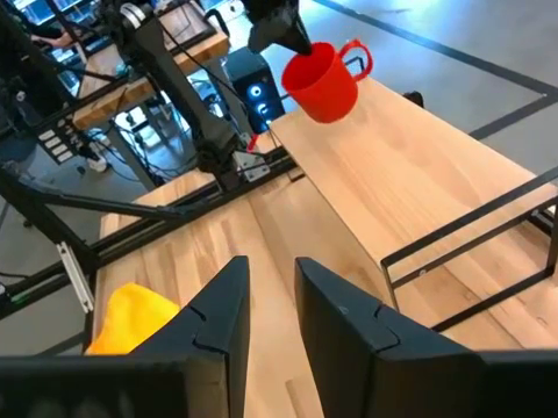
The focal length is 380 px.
Prompt: From this vantage point, how far off is the point at <52, 37>?
a) 1.30 m b) 1.83 m c) 0.92 m d) 2.57 m
Response: d

Prompt: I want to know how far the point at <79, 391> is from the camera.
a) 0.07 m b) 0.03 m
Response: b

Prompt: Work out whether the point at <135, 187> or the point at <33, 350> is the more distant one.
a) the point at <135, 187> b) the point at <33, 350>
Response: a

Prompt: how far the point at <33, 350> from the point at <259, 47>
a) 2.18 m b) 3.70 m
Response: a

Prompt: Estimate the camera's range to the point at <247, 93>.
a) 2.23 m b) 1.08 m
Response: a

